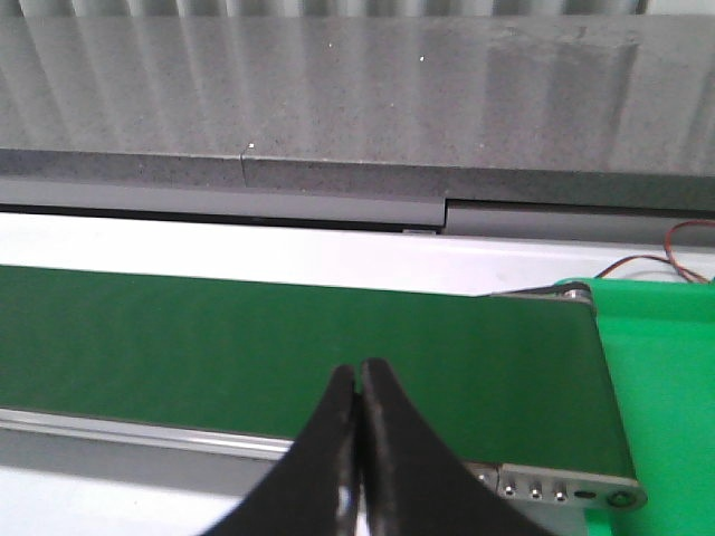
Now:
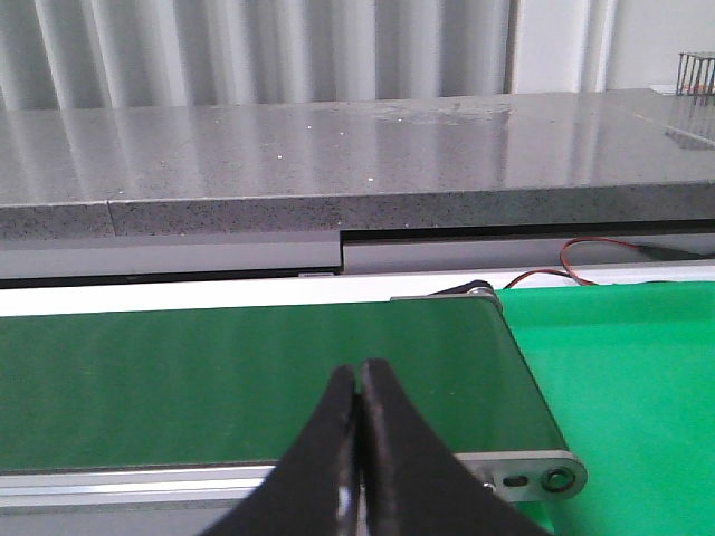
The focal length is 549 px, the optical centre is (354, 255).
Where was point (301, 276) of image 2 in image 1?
[405, 232]
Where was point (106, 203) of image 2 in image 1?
[240, 158]
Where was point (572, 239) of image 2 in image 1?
[682, 222]
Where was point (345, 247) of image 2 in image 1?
[450, 209]
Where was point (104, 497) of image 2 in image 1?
[264, 454]
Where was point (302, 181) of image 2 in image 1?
[414, 143]
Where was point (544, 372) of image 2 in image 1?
[627, 366]
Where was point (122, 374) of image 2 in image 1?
[269, 348]
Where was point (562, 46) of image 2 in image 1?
out of view
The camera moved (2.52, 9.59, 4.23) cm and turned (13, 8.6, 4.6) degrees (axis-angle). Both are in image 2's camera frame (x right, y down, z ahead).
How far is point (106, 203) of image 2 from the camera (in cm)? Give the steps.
In image 1: (240, 158)
Lens distortion: small
Corrected for the turn = (240, 158) rotated by (-13, -8.6, -4.6) degrees = (150, 295)
Shift in y = 295 - 203 = 92 px
Pixels from centre = 295 - 255 = 40 px
Depth = (focal length · move down - pixels from centre · move ahead) / shift = (549 · 9.59 - 40 · 4.23) / 92 = (5264.91 - 169.2) / 92 = 5095.71 / 92 = 55.4 cm
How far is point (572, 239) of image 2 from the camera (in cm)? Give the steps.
In image 1: (682, 222)
Lens distortion: small
Corrected for the turn = (682, 222) rotated by (-13, -8.6, -4.6) degrees = (582, 324)
Shift in y = 324 - 239 = 85 px
Pixels from centre = 324 - 255 = 69 px
Depth = (focal length · move down - pixels from centre · move ahead) / shift = (549 · 9.59 - 69 · 4.23) / 85 = (5264.91 - 291.87) / 85 = 4973.04 / 85 = 58.5 cm
